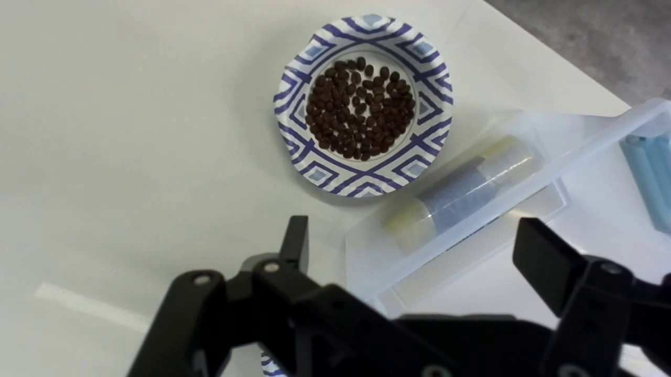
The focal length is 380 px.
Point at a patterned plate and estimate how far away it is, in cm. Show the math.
Location: (374, 37)
Edge pixels: (304, 176), (425, 38)
Apparent size = √((425 − 304)² + (176 − 38)²) = 184 px
Actual size ≈ 14.6 cm
Depth = focal length × actual size ÷ apparent size = 380 × 14.6 ÷ 184 = 30.2 cm
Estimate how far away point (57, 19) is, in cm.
30.1
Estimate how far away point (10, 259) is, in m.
0.36
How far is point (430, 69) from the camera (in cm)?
31.3
